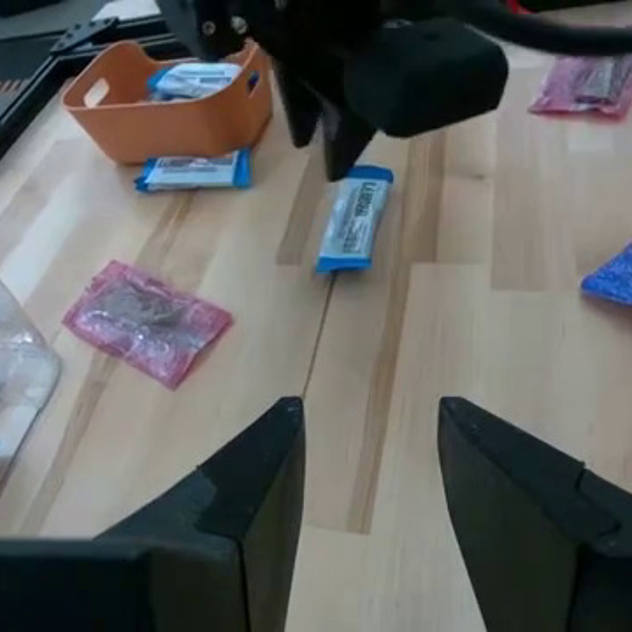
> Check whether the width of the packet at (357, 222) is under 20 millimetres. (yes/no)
no
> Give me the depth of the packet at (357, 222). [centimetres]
34.2 centimetres
